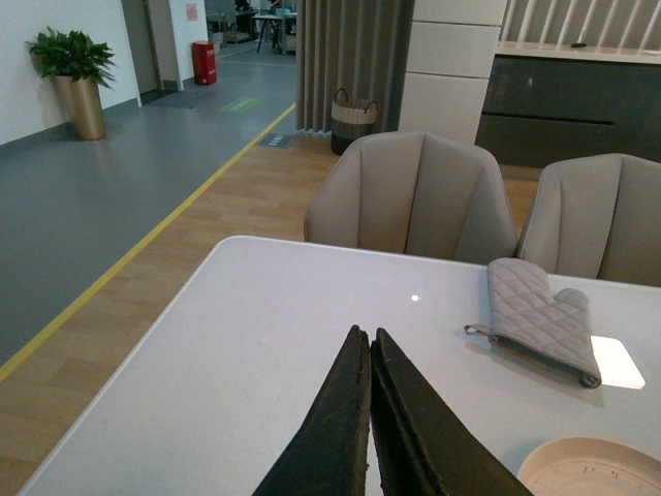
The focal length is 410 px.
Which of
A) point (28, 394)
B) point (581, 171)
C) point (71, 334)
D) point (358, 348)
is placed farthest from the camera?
point (71, 334)

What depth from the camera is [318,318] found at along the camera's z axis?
653mm

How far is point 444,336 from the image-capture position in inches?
24.47

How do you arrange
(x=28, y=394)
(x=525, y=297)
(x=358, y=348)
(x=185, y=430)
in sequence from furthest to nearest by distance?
(x=28, y=394), (x=525, y=297), (x=185, y=430), (x=358, y=348)

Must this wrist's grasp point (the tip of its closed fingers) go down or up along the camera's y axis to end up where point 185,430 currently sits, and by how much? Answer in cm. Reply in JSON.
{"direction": "down", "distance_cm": 18.2}

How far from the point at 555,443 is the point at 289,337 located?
1.172 feet

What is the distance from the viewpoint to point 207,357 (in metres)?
0.57

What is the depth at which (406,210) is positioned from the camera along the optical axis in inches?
36.43

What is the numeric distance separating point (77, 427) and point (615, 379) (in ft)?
2.24

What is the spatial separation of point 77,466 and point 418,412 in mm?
498

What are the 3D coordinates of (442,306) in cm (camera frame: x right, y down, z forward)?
(18.8, 8.8, 68.5)

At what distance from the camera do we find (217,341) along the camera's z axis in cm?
59.8

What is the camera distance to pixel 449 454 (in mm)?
62

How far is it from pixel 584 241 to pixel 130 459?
0.91m

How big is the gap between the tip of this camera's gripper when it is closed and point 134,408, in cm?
49.0

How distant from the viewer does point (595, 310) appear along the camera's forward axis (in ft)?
2.25

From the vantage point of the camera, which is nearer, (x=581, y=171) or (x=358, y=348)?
(x=358, y=348)

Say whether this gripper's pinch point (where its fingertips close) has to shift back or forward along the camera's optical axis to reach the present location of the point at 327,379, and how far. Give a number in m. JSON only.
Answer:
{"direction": "back", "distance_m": 0.022}

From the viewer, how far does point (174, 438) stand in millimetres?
461

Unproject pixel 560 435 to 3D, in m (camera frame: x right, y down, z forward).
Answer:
(0.270, 0.213, 0.477)

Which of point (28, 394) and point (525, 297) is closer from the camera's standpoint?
point (525, 297)

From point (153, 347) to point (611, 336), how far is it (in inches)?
27.02

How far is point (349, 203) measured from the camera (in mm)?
917

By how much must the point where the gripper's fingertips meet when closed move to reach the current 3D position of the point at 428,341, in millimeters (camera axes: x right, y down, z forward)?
(137, 110, 510)

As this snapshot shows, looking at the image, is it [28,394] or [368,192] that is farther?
[28,394]

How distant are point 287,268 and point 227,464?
0.39 meters

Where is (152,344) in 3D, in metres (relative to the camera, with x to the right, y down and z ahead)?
(-0.254, 0.131, 0.588)
